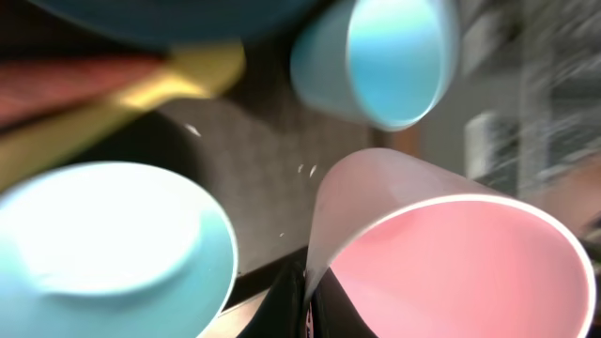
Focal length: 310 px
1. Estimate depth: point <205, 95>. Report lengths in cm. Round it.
Around 20 centimeters.
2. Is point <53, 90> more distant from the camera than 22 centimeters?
No.
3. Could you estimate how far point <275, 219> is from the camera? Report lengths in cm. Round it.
Around 24 centimeters.
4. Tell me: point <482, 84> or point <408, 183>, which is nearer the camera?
Point <408, 183>.
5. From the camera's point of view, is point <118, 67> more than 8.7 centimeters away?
Yes.
